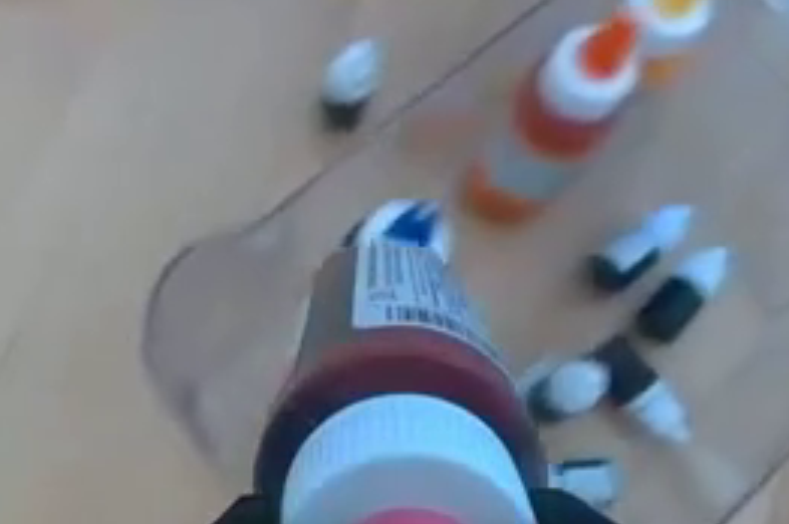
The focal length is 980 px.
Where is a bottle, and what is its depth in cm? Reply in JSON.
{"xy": [579, 85], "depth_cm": 33.0}
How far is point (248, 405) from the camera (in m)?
0.38
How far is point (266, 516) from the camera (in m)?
0.10
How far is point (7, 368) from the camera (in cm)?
37.3
